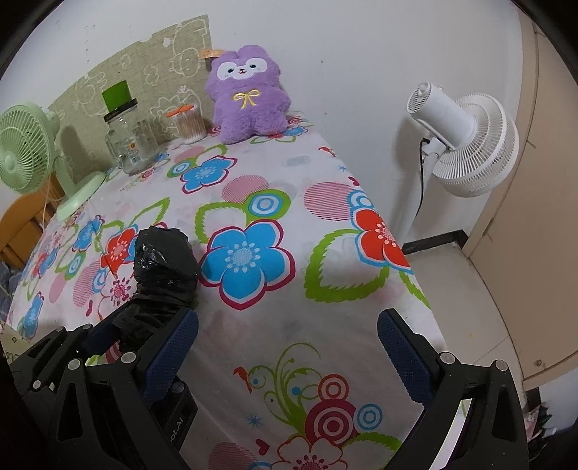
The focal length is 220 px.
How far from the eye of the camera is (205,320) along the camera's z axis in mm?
144

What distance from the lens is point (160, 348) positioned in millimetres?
72

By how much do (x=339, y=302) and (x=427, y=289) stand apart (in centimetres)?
98.1

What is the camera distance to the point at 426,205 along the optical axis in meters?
0.780

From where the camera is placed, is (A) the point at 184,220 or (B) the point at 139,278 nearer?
(B) the point at 139,278

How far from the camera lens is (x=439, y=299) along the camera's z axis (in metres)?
0.837

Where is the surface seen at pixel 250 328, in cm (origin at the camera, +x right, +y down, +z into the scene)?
(-2.4, 5.3, 13.8)

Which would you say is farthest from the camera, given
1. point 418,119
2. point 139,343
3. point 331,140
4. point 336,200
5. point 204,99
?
point 331,140

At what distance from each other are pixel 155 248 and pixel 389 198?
0.739 meters

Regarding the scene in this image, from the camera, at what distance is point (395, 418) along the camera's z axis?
0.287ft

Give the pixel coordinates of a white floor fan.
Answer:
(466, 145)

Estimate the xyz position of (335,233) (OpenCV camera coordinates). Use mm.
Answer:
(40, -12, 183)

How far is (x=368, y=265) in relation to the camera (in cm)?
15.9

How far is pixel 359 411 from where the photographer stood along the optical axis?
0.095 m

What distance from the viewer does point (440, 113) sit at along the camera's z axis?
1.021 feet

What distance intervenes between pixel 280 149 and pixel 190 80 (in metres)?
0.303

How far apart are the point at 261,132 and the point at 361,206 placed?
0.775 feet

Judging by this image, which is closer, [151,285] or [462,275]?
[151,285]
